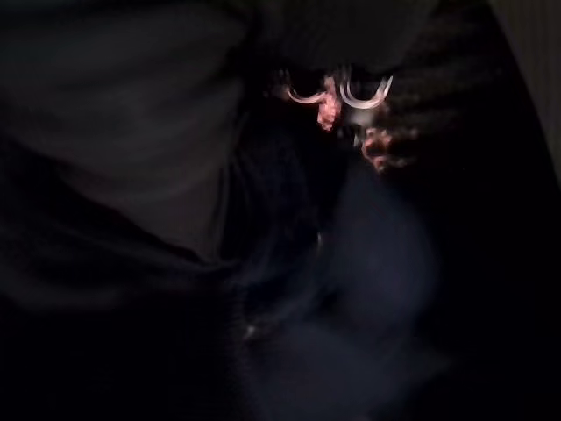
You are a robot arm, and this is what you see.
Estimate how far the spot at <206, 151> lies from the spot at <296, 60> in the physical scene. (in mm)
32
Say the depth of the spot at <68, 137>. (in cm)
6.0
